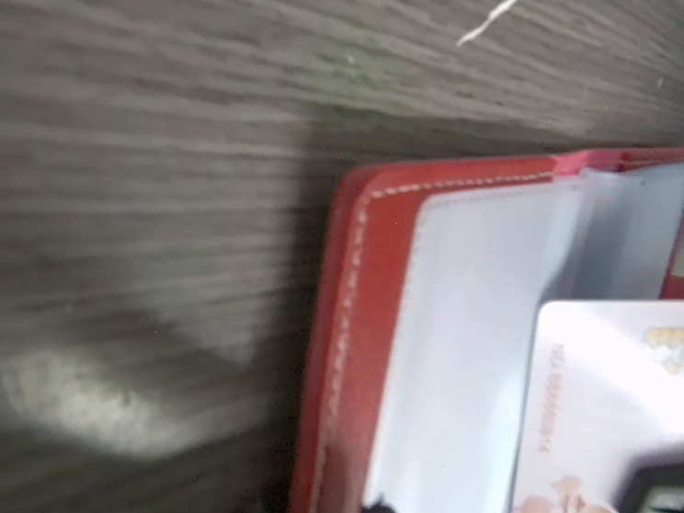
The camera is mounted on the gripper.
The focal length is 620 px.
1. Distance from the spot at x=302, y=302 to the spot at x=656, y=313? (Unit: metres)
0.079 m
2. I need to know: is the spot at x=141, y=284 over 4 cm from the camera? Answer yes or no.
yes
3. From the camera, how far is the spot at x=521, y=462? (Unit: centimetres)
14.2 cm
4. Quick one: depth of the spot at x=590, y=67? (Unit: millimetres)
131 mm
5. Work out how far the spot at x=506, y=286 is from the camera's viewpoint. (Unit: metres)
0.115 m
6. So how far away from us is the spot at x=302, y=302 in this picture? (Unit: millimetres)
89 mm
